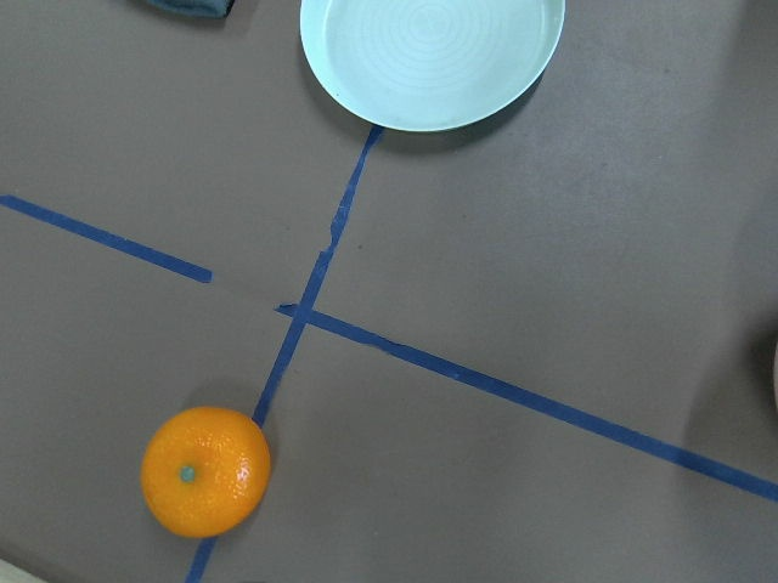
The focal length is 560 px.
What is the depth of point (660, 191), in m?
0.372
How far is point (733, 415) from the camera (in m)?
0.343
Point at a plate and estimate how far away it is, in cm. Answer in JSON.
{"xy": [415, 66], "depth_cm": 40.7}
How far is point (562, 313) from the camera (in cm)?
36.6
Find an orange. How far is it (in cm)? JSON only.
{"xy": [207, 460], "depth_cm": 32.3}
